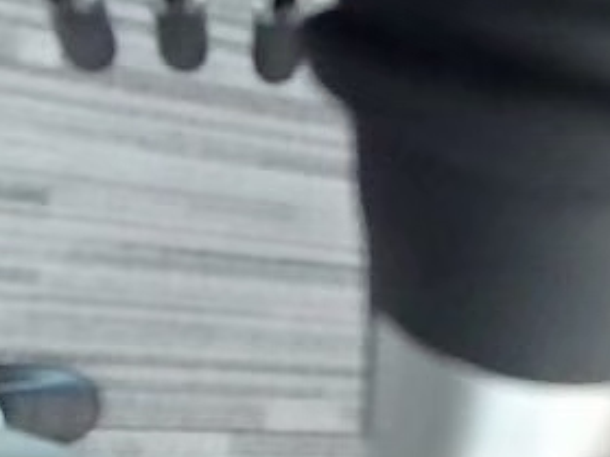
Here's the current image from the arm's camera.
Distance of pixel (226, 88) from the lens? Tell me briefly.
0.642 m, roughly.
Distance of pixel (182, 276) from the lens? Tell me briefly.
0.612 m, roughly.
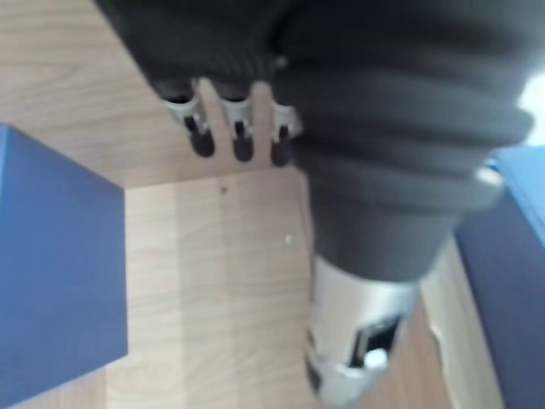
Distance of pixel (256, 232) from the lens? Tell me briefly.
0.444 m, roughly.
Distance of pixel (29, 100) from the lens? Tell me briefly.
0.229 m, roughly.
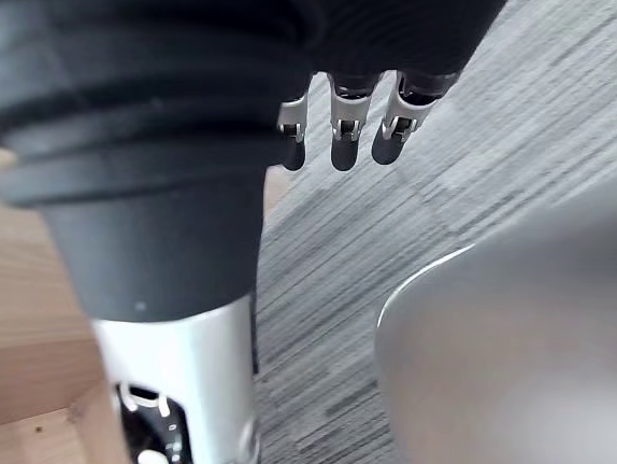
Distance of pixel (280, 309) from the lens? Tell me briefly.
0.649 m, roughly.
Distance of pixel (331, 269) from the lens? Tell me briefly.
0.621 m, roughly.
